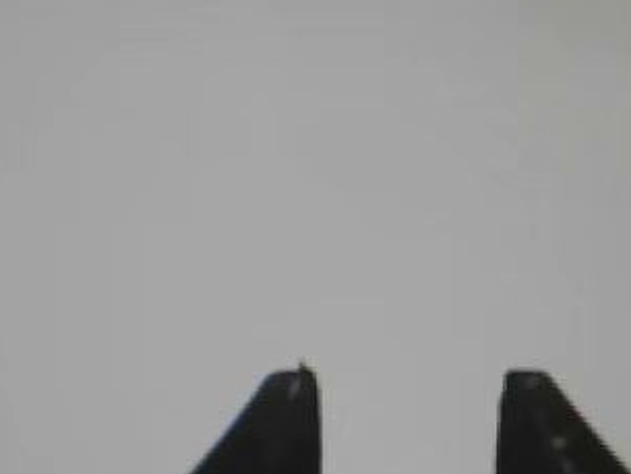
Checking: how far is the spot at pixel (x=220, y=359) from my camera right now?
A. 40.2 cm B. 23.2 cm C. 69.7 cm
A.
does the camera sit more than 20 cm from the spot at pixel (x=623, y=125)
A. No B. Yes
B.
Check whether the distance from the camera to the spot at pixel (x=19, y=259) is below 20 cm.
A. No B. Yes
A.
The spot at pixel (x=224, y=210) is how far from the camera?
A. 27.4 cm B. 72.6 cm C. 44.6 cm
C.
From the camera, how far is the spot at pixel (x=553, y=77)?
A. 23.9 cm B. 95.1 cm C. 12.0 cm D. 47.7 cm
D.
